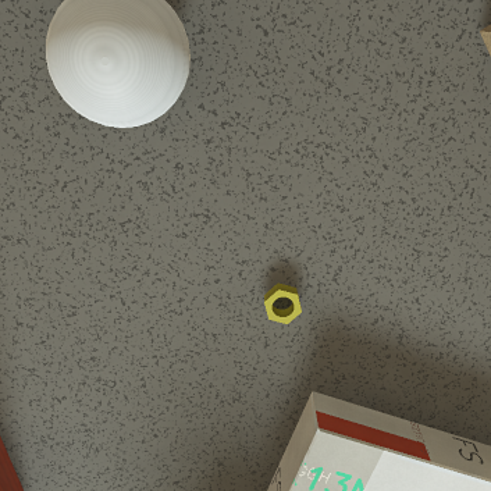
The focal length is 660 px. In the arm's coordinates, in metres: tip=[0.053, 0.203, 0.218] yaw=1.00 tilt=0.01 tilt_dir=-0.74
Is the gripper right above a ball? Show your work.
Ball: at (117, 53)
Going straight down, the gripper lands at: (248, 230)
Offset right in the image ~ -0.037 m
Offset up in the image ~ 0.064 m
Image right, in the arm's axes = (cos(yaw), sin(yaw)) = (cos(1.00), sin(1.00)) = (0.540, 0.841)
Image up, in the arm's axes = (-sin(yaw), cos(yaw)) = (-0.841, 0.540)
Move = offset right * image right + offset up * image up = -0.037 * (0.540, 0.841) + 0.064 * (-0.841, 0.540) = (-0.074, 0.003) m
Goal = tip + move = (0.053, 0.203) + (-0.074, 0.003) = (-0.021, 0.206) m
Distance to move = sqrt((-0.074)**2 + 0.003**2) = 0.074 m
Lined up (within 0.02 m)? 0.074 >= 0.02, so no
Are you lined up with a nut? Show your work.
Nut: at (285, 313)
Going straight down, the gripper lands at: (248, 230)
Offset right in the image ~ 0.014 m
Offset up in the image ~ -0.033 m
Image right, in the arm's axes = (cos(yaw), sin(yaw)) = (cos(1.00), sin(1.00)) = (0.540, 0.841)
Image up, in the arm's axes = (-sin(yaw), cos(yaw)) = (-0.841, 0.540)
Move = offset right * image right + offset up * image up = 0.014 * (0.540, 0.841) + (-0.033) * (-0.841, 0.540) = (0.035, -0.006) m
Goal = tip + move = (0.053, 0.203) + (0.035, -0.006) = (0.088, 0.197) m
Distance to move = sqrt(0.035**2 + (-0.006)**2) = 0.036 m
Lined up (within 0.02 m)? 0.036 >= 0.02, so no
